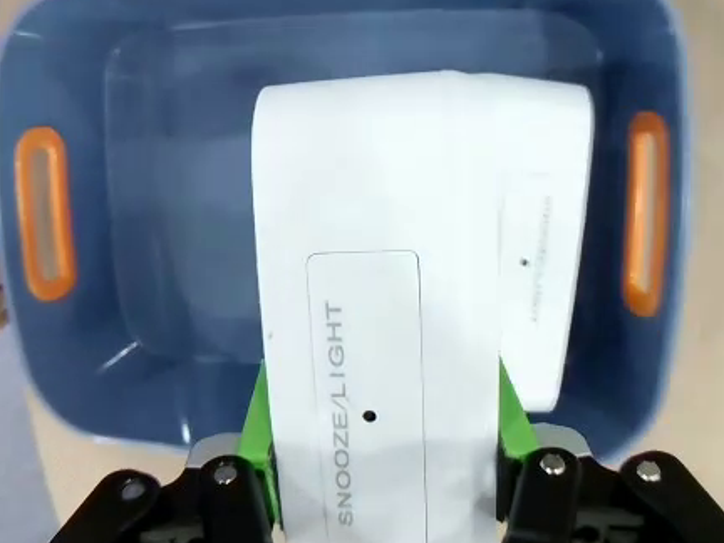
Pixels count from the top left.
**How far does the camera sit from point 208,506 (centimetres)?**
Estimated at 9.7 centimetres.

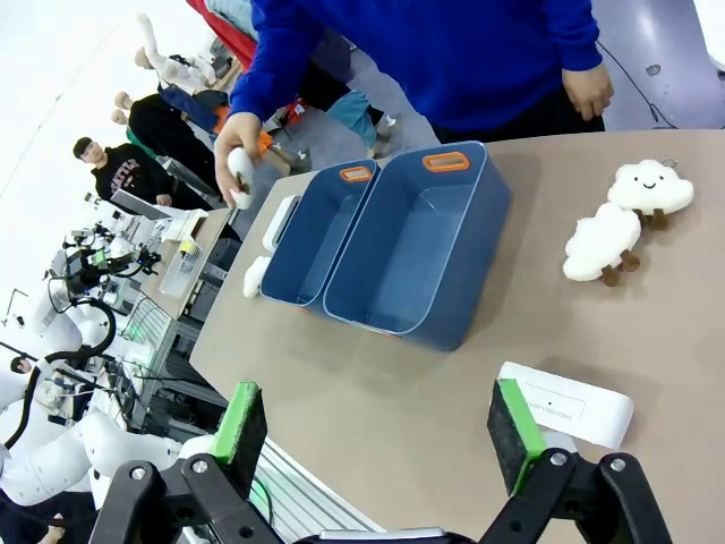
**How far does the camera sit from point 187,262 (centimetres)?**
Estimated at 198.9 centimetres.

